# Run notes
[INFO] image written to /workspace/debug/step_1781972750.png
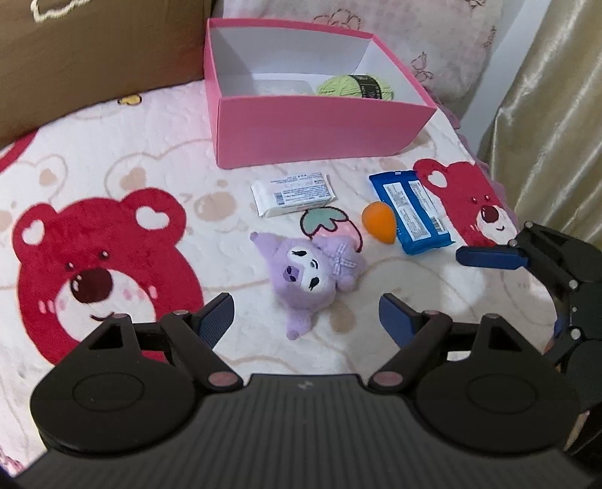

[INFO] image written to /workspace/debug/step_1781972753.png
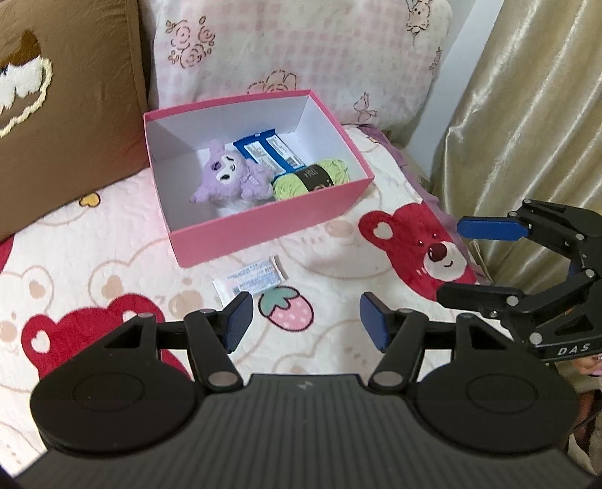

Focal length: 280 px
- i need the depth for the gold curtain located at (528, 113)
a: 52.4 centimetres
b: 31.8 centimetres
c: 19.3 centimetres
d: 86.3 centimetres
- a
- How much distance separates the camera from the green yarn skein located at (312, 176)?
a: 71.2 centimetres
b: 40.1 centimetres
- b
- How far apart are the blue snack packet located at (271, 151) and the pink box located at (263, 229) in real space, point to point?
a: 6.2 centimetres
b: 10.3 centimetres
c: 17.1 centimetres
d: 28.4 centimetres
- c
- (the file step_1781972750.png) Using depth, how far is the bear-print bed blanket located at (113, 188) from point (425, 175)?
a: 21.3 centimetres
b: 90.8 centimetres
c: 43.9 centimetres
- c
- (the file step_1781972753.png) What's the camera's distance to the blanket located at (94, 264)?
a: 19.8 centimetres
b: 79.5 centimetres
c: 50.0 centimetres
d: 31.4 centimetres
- d
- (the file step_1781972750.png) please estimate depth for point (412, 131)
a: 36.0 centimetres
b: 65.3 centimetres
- a
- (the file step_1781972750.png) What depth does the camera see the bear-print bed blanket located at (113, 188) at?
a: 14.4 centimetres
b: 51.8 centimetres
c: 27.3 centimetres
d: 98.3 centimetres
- c
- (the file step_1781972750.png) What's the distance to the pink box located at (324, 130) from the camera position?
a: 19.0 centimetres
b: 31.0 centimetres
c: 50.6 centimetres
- b
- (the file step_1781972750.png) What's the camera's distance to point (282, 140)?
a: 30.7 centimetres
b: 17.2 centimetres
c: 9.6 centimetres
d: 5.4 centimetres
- a
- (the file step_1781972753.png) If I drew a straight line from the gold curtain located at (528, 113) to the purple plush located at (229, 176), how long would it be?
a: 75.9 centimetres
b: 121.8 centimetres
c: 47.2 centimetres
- a
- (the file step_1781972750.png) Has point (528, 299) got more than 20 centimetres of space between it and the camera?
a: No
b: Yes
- b
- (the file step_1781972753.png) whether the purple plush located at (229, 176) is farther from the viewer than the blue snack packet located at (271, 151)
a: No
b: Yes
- a
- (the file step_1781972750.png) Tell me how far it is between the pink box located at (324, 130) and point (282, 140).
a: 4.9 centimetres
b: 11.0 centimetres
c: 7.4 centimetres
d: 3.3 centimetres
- a
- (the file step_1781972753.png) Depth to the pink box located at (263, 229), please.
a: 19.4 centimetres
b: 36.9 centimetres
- b
